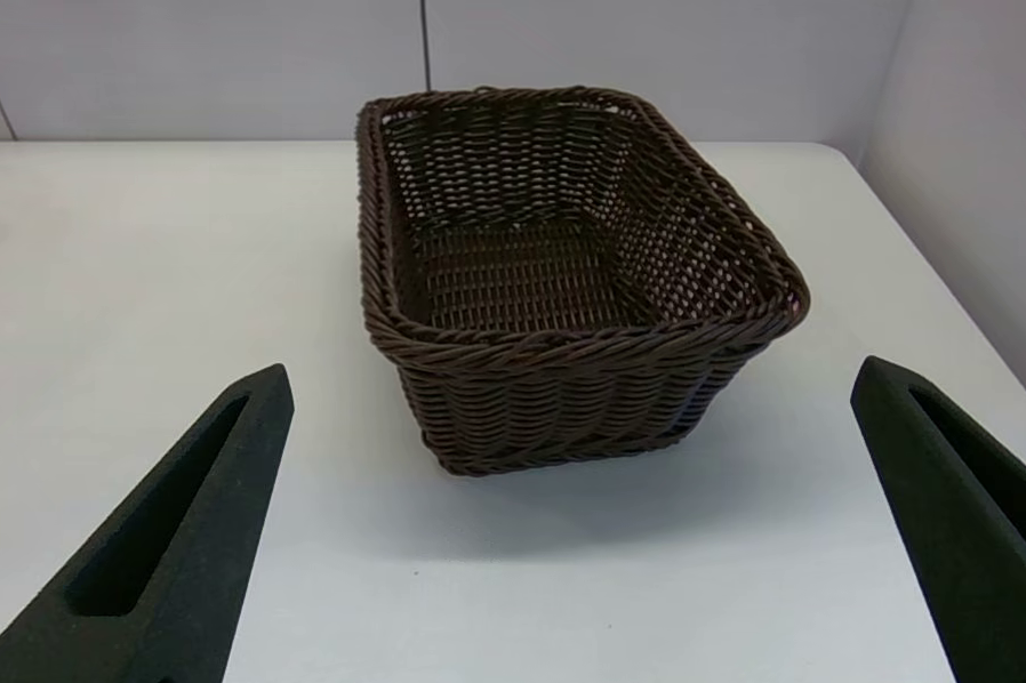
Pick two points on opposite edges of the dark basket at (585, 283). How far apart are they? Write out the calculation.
Real span ≈ 19.2 cm
Edges: (364, 296), (774, 239)
Span in pixels = sqrt((774 - 364)^2 + (296 - 239)^2) = 414 px
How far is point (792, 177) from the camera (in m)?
0.628
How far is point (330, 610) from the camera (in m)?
0.305
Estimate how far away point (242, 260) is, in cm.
53.4
